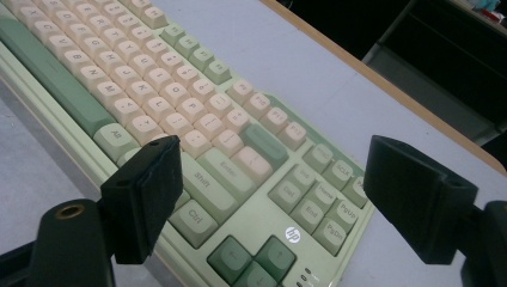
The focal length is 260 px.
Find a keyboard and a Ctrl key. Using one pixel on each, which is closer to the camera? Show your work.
Keyboard: at (120, 81), depth ~ 18.7 cm
Ctrl key: at (190, 219), depth ~ 14.2 cm
Compare the depths: 14.2 < 18.7
Closer to the camera: Ctrl key
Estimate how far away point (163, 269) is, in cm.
14.8
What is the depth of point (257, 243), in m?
0.153
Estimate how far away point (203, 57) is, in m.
0.222
